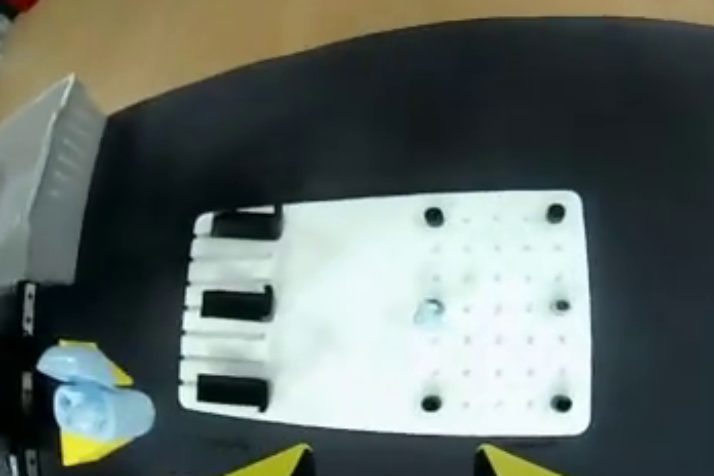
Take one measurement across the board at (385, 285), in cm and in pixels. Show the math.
Real span: about 15.8 cm
Endpoints: (385, 197), (385, 431)
Span in pixels = 431 - 197 = 234 px
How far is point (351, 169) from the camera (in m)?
0.314
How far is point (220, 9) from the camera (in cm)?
141.6
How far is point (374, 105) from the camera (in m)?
0.321
